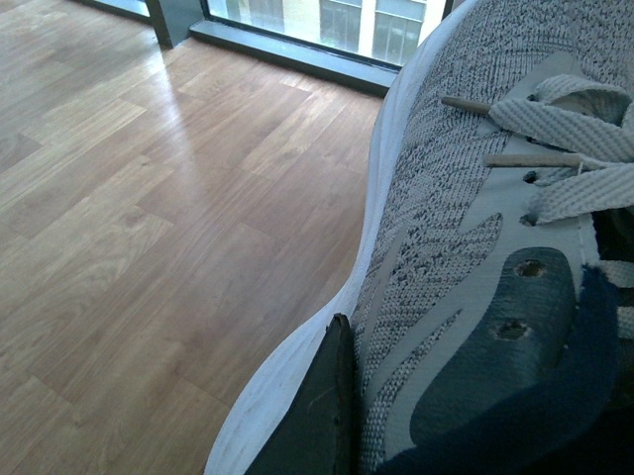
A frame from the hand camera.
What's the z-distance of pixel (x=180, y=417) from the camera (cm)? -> ~63.7 centimetres
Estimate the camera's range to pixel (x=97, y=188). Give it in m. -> ~0.978 metres
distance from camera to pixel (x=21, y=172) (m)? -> ~1.023 metres
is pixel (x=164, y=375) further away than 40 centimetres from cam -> yes
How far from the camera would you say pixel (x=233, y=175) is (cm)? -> ~99.8 centimetres
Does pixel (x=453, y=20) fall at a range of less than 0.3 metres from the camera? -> yes
